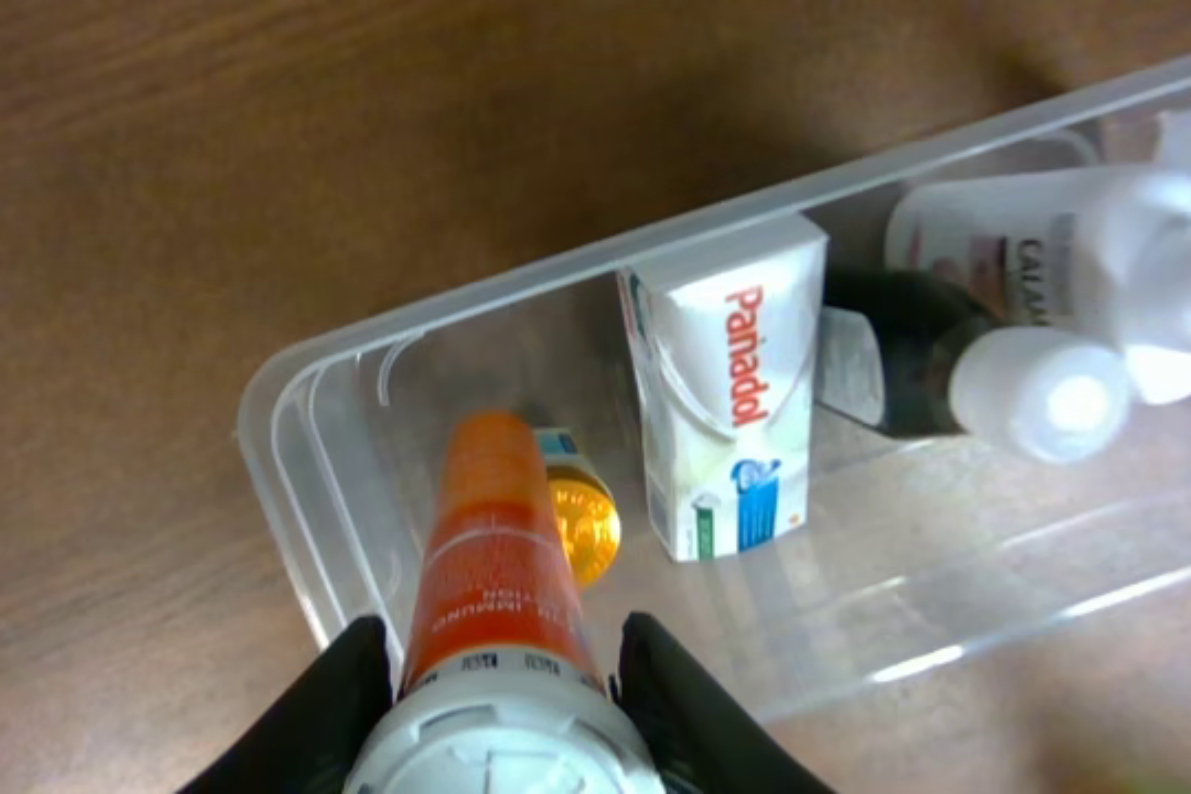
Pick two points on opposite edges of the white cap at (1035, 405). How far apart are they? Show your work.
Real size ≈ 2.9 cm
Edges: (1020, 454), (1060, 332)
Size in the image = √((1060 − 1020)² + (454 − 332)²) = 128 px
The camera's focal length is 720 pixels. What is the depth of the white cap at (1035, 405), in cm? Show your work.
Distance from the camera = focal length × real size / size in the image = 720 × 2.9 / 128 = 16.3 cm
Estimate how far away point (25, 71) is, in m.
0.232
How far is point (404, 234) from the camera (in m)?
0.252
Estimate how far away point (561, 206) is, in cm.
25.4
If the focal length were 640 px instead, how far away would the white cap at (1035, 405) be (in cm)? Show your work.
Distance from the camera = focal length × real size / size in the image = 640 × 2.9 / 128 = 14.5 cm
